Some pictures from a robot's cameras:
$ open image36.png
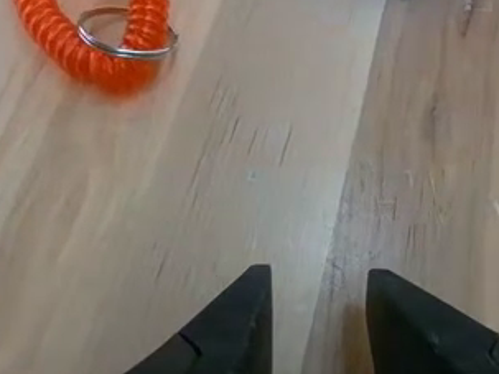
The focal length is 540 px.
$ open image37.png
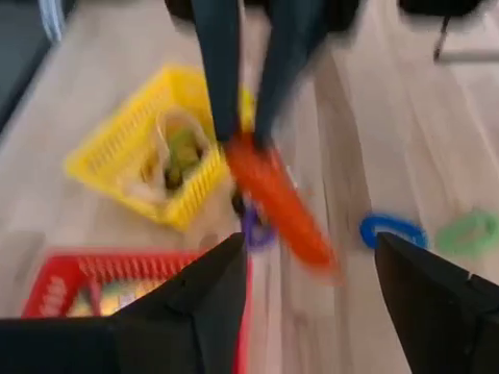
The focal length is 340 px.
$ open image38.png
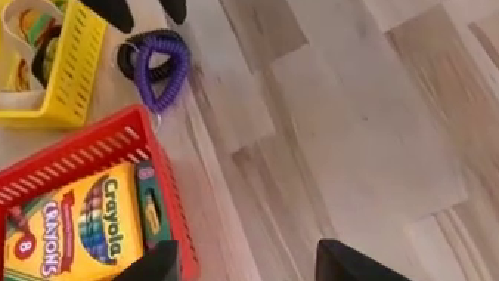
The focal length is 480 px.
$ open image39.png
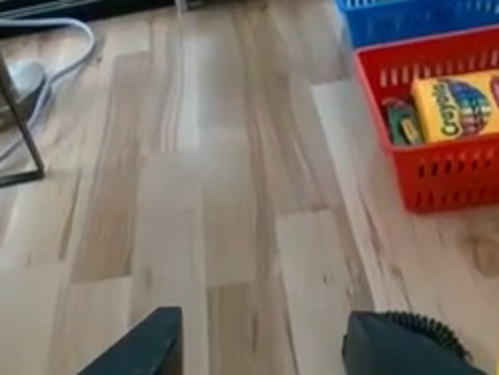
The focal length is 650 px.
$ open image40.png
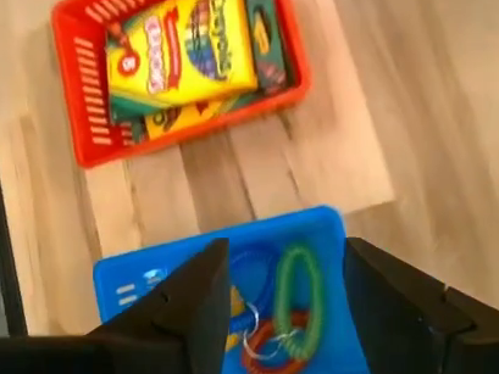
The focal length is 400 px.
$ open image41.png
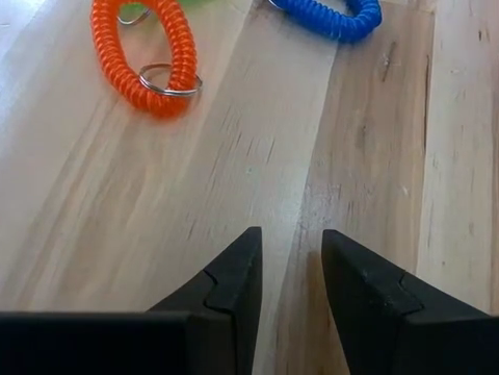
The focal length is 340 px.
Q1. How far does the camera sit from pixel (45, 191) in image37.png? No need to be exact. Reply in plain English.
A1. Pixel (45, 191) in image37.png lies at roughly 36 centimetres from the camera.

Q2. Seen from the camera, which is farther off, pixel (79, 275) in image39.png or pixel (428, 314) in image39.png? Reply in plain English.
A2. As for pixel (79, 275) in image39.png and pixel (428, 314) in image39.png, the farther away is pixel (79, 275) in image39.png.

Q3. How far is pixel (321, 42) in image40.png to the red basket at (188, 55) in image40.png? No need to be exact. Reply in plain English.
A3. Going straight from pixel (321, 42) in image40.png to the red basket at (188, 55) in image40.png covers 9 centimetres.

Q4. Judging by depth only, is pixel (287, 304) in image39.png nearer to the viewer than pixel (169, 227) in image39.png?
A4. yes

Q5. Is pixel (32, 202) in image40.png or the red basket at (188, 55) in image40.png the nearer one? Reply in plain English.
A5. Looking at pixel (32, 202) in image40.png and the red basket at (188, 55) in image40.png, the camera sits closer to the red basket at (188, 55) in image40.png.

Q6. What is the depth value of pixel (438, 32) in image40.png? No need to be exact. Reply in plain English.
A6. From the lens, pixel (438, 32) in image40.png is about 23 centimetres away.

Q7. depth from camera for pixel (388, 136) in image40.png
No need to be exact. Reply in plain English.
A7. The distance between the lens and pixel (388, 136) in image40.png is 24 centimetres.

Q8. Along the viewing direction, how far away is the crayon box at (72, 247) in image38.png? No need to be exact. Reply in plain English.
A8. Along the camera's viewing axis, the crayon box at (72, 247) in image38.png is 28 centimetres out.

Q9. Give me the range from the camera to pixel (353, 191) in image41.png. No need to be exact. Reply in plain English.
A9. Along the camera's viewing axis, pixel (353, 191) in image41.png is 13 centimetres out.

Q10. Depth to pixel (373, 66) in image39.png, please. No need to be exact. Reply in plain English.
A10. In camera coordinates, pixel (373, 66) in image39.png has a depth of 43 centimetres.

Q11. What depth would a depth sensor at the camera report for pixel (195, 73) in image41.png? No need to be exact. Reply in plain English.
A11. Pixel (195, 73) in image41.png lies at roughly 15 centimetres from the camera.

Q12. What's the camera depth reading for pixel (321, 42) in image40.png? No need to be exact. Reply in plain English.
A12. The estimated depth of pixel (321, 42) in image40.png from the camera is 25 centimetres.

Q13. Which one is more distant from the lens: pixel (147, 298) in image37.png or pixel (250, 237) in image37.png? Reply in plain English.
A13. Of the two, pixel (147, 298) in image37.png and pixel (250, 237) in image37.png, the farther is pixel (250, 237) in image37.png.

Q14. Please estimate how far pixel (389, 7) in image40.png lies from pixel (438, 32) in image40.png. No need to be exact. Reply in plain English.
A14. The estimated distance from pixel (438, 32) in image40.png to pixel (389, 7) in image40.png is 3 centimetres.

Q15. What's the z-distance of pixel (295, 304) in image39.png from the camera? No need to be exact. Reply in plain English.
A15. The camera's distance to pixel (295, 304) in image39.png comes out to 34 centimetres.

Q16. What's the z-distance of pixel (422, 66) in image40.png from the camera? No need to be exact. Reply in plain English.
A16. The distance from the camera to pixel (422, 66) in image40.png is 23 centimetres.

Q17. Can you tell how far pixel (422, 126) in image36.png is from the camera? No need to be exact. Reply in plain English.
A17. The range from the camera to pixel (422, 126) in image36.png is 14 centimetres.

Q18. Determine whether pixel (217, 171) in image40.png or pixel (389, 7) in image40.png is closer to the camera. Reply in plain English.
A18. Of pixel (217, 171) in image40.png and pixel (389, 7) in image40.png, nearest the camera position is pixel (389, 7) in image40.png.

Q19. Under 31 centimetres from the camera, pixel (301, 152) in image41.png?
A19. yes

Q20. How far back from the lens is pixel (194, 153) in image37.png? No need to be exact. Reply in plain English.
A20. Pixel (194, 153) in image37.png has a depth from the camera of 36 centimetres.

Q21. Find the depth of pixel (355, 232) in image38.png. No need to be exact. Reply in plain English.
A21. The distance from the camera to pixel (355, 232) in image38.png is 28 centimetres.

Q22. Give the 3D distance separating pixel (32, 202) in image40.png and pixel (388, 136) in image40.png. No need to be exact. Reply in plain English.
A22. Straight-line distance, pixel (32, 202) in image40.png to pixel (388, 136) in image40.png: 29 centimetres.

